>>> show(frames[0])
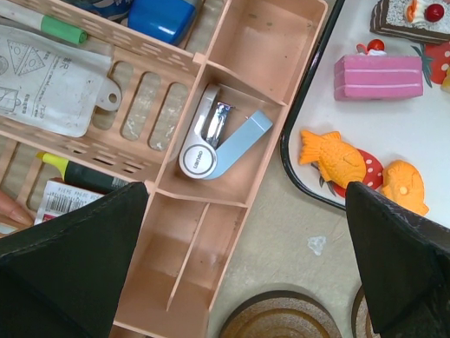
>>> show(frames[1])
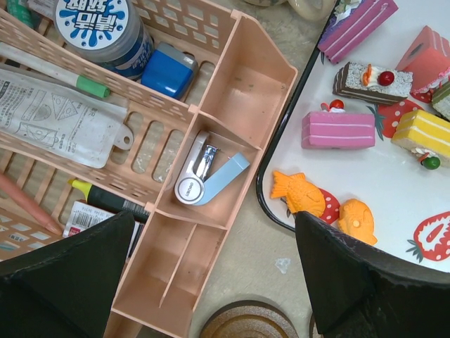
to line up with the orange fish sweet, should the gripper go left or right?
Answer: Right
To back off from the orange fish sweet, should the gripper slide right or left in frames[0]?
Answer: Left
